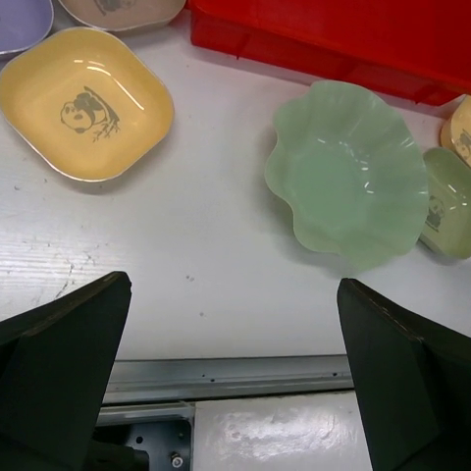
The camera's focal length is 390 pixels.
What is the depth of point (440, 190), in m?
0.574
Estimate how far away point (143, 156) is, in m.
0.415
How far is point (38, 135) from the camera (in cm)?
37.2
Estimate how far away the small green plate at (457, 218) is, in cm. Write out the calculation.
Real size ~ 14.5 cm
Opposite edges: (453, 257), (458, 157)
Apparent size = sqrt((458 - 453)**2 + (257 - 157)**2) = 100 px
Depth = focal length * real size / apparent size = 390 * 14.5 / 100 = 56.5 cm
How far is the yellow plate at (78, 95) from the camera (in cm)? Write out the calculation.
Real size ~ 13.9 cm
Opposite edges: (35, 149), (134, 54)
Apparent size = sqrt((134 - 35)**2 + (149 - 54)**2) = 137 px
Depth = focal length * real size / apparent size = 390 * 13.9 / 137 = 39.6 cm
